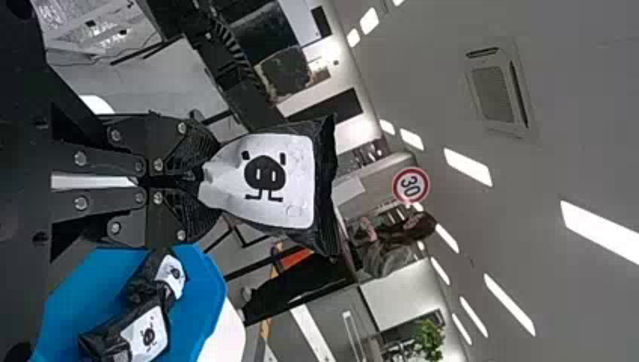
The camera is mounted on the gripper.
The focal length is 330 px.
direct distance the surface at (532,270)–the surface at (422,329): 4.214 metres
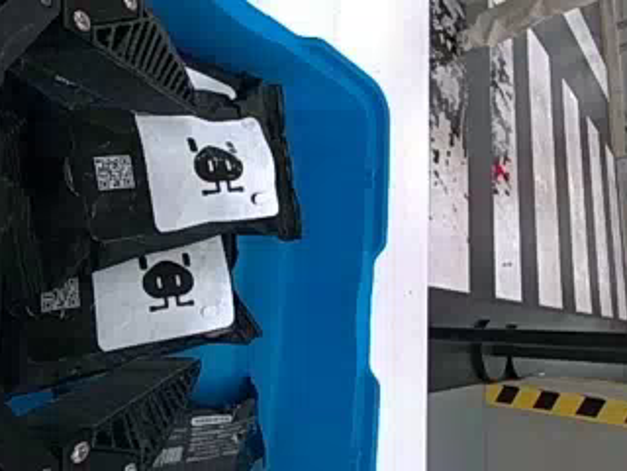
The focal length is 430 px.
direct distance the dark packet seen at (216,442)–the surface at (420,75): 0.433 metres
